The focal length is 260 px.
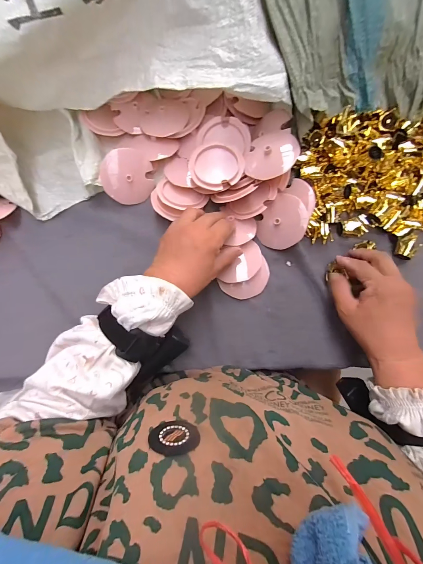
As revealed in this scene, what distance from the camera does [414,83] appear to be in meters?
0.349

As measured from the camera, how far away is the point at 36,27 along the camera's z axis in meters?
0.291

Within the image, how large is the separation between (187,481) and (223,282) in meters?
0.241

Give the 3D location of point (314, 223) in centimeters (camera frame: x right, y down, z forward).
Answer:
(15.1, -8.6, 37.5)

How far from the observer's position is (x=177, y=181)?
1.246 ft

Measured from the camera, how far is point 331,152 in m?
0.368

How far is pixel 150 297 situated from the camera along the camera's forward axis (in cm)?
26.9

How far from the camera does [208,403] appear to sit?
0.232 m

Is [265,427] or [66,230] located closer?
[265,427]

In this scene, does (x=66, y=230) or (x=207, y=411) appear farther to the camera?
(x=66, y=230)

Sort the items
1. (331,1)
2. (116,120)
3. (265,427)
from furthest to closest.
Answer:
(116,120), (331,1), (265,427)

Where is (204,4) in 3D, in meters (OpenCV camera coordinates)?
(-0.009, -0.356, 0.328)

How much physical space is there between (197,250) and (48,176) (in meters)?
0.304

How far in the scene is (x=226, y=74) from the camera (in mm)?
331

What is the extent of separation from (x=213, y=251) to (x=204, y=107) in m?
0.241

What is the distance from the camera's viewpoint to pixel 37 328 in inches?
15.10

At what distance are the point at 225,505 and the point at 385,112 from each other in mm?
511

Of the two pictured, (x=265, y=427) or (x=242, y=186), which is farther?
(x=242, y=186)

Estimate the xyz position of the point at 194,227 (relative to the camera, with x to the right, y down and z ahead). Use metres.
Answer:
(-0.020, -0.063, 0.299)

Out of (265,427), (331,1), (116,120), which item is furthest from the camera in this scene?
(116,120)

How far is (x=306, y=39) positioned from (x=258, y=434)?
45.6 cm

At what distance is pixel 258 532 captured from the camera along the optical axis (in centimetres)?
15.3

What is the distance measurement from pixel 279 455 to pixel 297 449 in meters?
0.029
